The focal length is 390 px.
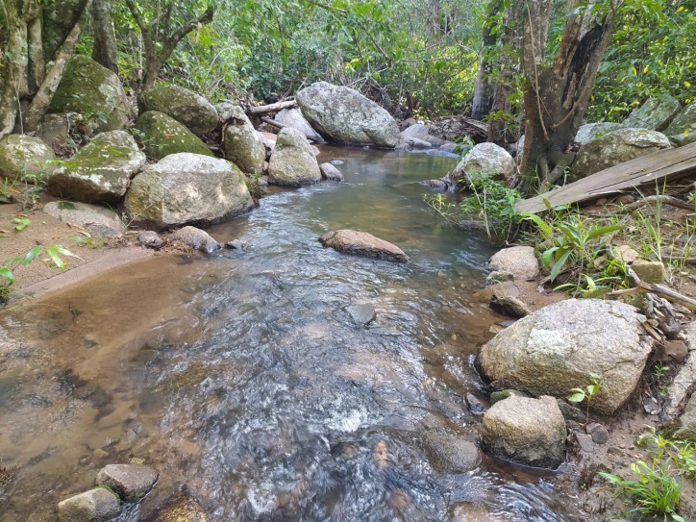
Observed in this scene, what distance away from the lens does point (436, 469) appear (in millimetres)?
2172

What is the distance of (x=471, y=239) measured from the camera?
5848mm

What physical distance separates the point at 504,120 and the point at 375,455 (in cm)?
917

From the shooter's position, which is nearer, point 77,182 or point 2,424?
point 2,424

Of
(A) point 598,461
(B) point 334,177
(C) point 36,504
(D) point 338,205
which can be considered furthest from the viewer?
(B) point 334,177

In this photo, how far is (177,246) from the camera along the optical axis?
15.4 ft

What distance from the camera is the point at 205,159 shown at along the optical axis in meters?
5.50

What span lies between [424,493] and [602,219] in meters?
3.76

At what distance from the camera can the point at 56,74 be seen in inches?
193

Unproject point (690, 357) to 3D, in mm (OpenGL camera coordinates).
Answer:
(2160, -606, -2436)

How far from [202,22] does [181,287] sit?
4.90 meters

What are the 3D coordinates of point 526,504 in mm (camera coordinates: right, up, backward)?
(917, -1250, -1986)

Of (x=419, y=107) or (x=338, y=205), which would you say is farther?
(x=419, y=107)

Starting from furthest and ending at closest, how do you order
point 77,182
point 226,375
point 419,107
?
1. point 419,107
2. point 77,182
3. point 226,375

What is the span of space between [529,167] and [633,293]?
368 centimetres

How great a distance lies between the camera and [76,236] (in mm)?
4230

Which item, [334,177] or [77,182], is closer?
[77,182]

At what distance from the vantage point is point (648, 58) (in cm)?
696

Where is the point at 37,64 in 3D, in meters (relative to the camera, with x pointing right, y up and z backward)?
(-3.85, 2.43, -4.78)

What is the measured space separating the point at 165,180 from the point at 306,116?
9.37m

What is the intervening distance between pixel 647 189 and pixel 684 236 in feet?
3.17

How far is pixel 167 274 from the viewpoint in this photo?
4098 mm

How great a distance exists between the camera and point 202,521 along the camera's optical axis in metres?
1.79
